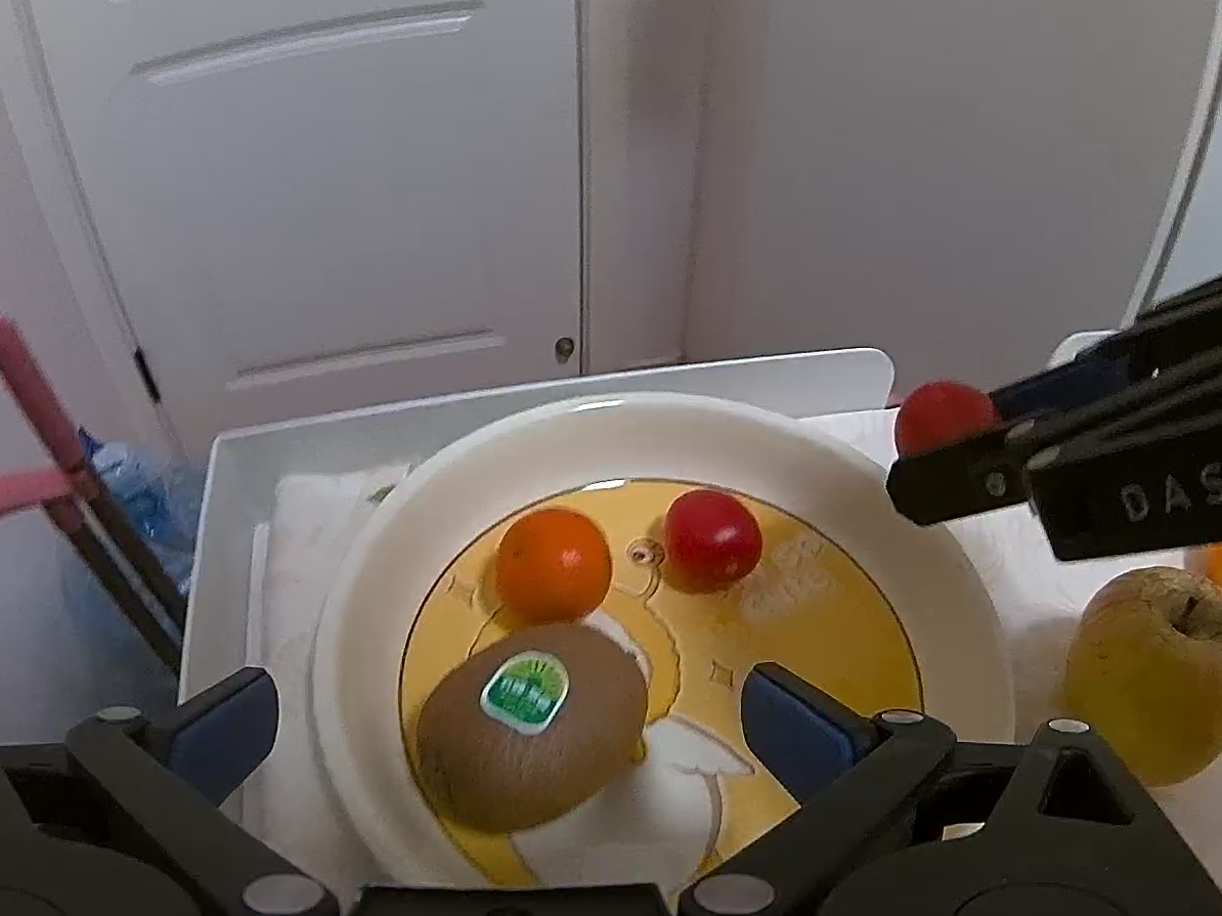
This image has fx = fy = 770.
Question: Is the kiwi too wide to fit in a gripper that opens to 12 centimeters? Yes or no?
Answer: no

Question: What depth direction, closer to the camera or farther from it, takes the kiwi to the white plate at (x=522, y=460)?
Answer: farther

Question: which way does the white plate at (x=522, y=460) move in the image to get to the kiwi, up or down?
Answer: down

